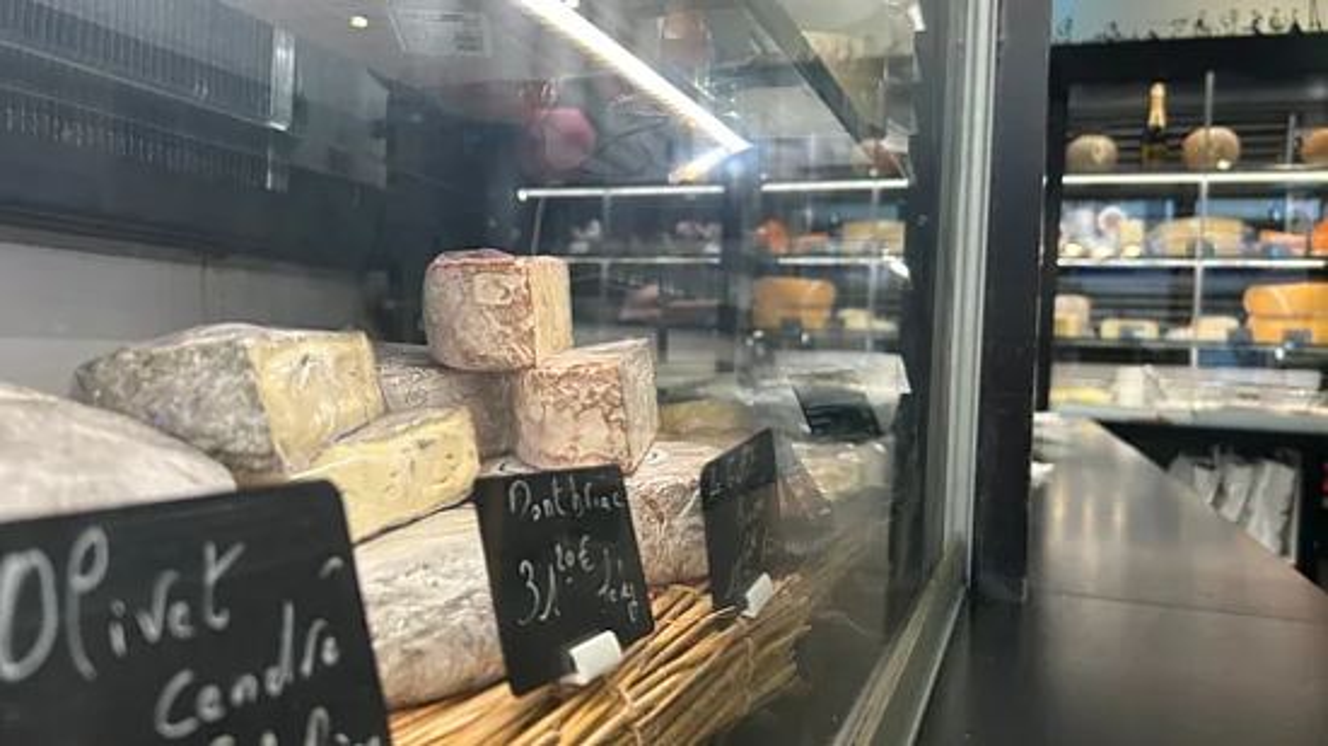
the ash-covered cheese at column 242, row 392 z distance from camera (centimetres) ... 77.9
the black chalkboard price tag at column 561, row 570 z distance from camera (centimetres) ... 80.7
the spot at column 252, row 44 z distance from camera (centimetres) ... 120.5
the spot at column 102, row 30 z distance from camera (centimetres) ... 111.6
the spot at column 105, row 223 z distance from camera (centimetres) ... 118.0
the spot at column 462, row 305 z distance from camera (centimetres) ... 106.1
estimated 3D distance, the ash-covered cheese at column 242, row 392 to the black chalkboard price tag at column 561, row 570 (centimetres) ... 18.2
